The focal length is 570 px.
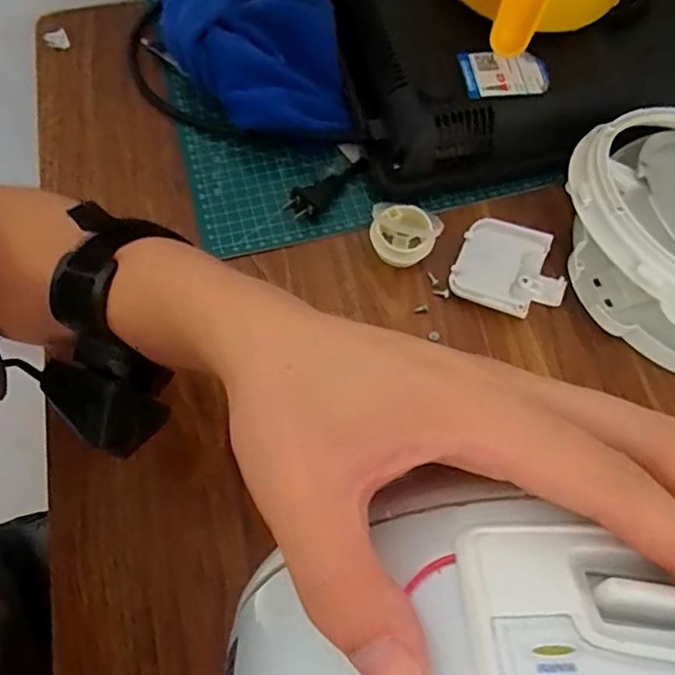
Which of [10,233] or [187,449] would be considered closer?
[10,233]

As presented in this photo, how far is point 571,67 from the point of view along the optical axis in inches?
17.27

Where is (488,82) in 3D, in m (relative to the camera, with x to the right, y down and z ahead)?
(0.114, -0.193, 0.430)

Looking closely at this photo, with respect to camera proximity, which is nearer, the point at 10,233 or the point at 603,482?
the point at 603,482

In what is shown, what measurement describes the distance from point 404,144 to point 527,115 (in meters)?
0.100

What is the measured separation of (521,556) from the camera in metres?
0.152

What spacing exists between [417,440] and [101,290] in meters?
0.160

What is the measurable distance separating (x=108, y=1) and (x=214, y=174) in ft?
0.787

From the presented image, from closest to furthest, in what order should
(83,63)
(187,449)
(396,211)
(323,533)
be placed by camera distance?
1. (323,533)
2. (187,449)
3. (396,211)
4. (83,63)

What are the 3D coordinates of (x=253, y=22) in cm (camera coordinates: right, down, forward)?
(-6.5, -24.3, 44.0)

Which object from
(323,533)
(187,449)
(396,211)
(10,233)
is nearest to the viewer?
(323,533)

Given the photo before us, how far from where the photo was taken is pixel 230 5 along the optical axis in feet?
1.429

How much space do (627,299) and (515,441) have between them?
32.7 cm

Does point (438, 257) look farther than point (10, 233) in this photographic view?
Yes

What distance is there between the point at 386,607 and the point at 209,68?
416 mm

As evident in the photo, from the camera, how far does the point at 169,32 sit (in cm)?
49.1

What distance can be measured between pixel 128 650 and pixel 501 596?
0.891 feet

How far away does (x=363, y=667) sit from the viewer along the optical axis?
0.443 ft

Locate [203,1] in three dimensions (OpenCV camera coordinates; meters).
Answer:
(-0.105, -0.263, 0.445)

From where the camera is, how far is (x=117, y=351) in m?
0.261

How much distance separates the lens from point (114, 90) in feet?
1.657

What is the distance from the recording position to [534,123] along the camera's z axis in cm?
44.4

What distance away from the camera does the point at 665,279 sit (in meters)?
0.347
